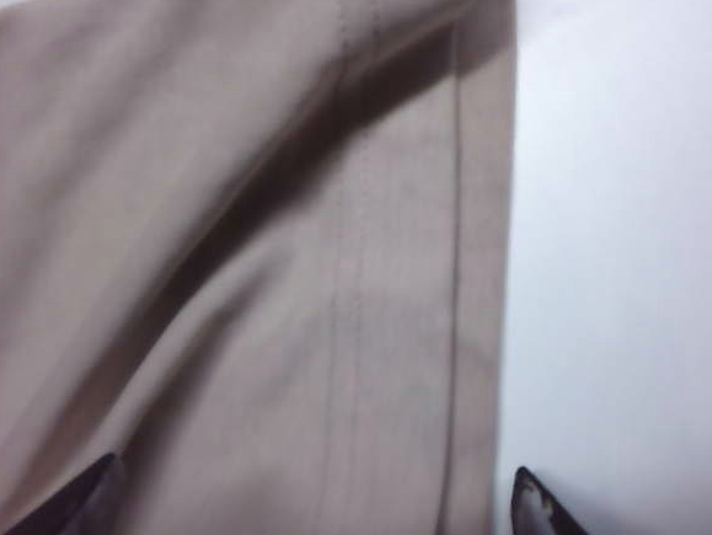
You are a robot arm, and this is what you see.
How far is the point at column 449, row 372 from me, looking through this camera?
~0.115 m
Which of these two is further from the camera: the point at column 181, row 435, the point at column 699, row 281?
the point at column 181, row 435
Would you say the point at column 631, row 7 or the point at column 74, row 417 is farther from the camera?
the point at column 74, row 417
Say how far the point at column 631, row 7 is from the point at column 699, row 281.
~0.054 m
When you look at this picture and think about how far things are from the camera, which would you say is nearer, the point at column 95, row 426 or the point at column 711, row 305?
the point at column 711, row 305
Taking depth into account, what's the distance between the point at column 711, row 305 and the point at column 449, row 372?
~0.050 m
